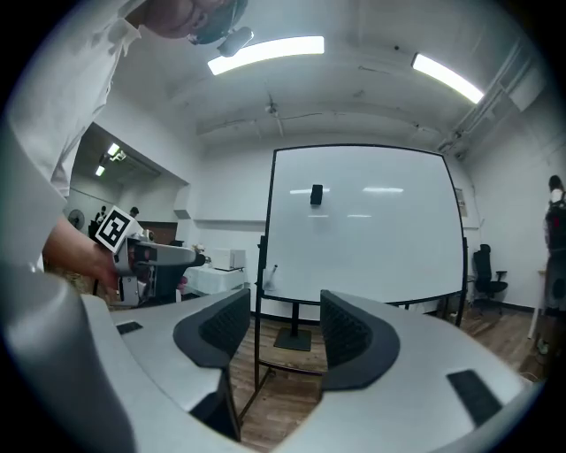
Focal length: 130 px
Operator: How far does point (165, 158) lie from the point of view of this shot (cm)?
Robot: Maybe 167.2 cm.
Operator: At what distance from the camera does the whiteboard @ (363, 222) appear (cm)?
Robot: Around 62.5 cm.
Operator: What's the camera's distance to the small black block @ (316, 195) (cm)?
Robot: That's 67.1 cm.
Operator: What is the distance between the camera and point (265, 146) (cm)?
Robot: Around 229.5 cm.
Operator: what depth is point (360, 241) at
In cm, please.
Robot: Its depth is about 61.0 cm.
Operator: Between point (294, 159) and point (198, 188), which is nearer the lens?
Robot: Point (294, 159) is in front.
